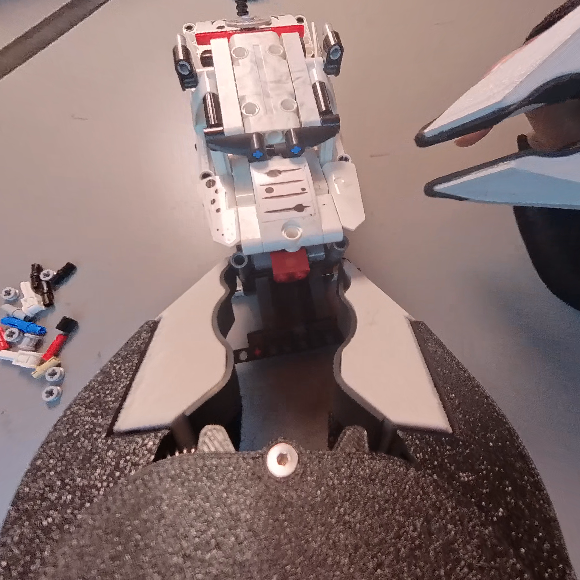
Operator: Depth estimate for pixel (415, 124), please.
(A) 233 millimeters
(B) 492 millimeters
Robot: A
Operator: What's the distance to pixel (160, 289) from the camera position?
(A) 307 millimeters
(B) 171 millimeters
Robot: B
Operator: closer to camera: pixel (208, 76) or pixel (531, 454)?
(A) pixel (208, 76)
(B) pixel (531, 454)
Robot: A
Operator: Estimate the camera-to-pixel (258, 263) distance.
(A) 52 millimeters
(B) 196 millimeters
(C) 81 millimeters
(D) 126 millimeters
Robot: D
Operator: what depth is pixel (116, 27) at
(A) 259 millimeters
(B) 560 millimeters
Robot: A
